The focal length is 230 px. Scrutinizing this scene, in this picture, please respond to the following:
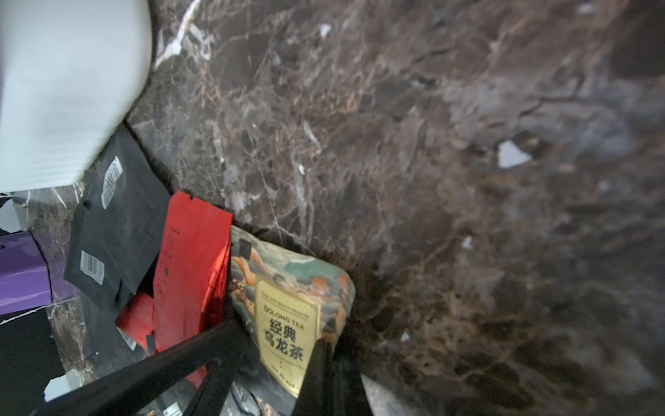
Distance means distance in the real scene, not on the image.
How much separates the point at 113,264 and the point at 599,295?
0.249 meters

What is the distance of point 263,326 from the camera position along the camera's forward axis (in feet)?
0.351

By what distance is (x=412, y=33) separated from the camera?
67 millimetres

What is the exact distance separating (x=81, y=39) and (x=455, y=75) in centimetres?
15.2

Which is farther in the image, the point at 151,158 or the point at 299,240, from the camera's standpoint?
the point at 151,158

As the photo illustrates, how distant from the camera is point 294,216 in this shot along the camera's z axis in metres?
0.100

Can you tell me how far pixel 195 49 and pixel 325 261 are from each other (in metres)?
0.116

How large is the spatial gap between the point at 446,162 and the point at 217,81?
10.7 centimetres

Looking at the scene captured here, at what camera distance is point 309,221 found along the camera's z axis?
9.6 cm

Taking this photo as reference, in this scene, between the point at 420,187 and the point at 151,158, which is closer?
the point at 420,187

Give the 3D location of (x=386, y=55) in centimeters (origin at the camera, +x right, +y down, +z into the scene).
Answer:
(1.8, -4.5, 7.1)

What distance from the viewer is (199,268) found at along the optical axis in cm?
12.2

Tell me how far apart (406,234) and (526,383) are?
0.050 meters

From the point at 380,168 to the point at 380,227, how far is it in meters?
0.019

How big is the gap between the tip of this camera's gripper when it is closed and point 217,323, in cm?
6.5

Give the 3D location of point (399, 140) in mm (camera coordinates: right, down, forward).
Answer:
(22, -21, 73)

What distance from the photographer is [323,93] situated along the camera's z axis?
0.084m

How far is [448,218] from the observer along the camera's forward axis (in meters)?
0.069

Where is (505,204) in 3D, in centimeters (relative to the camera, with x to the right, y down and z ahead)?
(4.7, -0.2, 6.2)

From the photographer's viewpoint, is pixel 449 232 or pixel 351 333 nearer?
pixel 449 232

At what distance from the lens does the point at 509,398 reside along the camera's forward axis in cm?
6.8

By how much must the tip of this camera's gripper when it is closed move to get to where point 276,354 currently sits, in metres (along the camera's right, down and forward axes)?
(-0.024, 0.008, 0.009)

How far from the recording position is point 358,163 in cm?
8.1

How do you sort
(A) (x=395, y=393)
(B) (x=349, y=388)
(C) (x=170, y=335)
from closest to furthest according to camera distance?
(B) (x=349, y=388)
(A) (x=395, y=393)
(C) (x=170, y=335)

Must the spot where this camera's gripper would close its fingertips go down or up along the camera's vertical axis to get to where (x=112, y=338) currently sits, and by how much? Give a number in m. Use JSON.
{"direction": "down", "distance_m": 0.057}

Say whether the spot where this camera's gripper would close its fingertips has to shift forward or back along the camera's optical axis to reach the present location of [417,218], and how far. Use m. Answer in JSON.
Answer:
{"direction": "back", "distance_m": 0.021}

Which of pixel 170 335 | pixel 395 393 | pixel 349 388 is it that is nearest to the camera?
pixel 349 388
